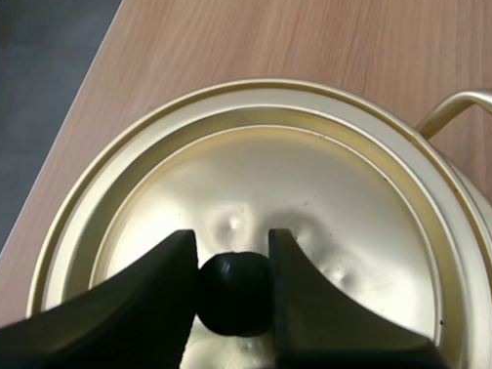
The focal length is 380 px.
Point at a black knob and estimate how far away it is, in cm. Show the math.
Location: (235, 295)
Edge pixels: (234, 253), (234, 336)
Span in the image = 336 - 253 = 83 px
Real span: about 2.5 cm
Depth = focal length * real span / span in the image = 380 * 2.5 / 83 = 11.4 cm
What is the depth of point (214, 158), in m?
0.161
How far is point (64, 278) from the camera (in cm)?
14.4
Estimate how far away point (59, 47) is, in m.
1.416
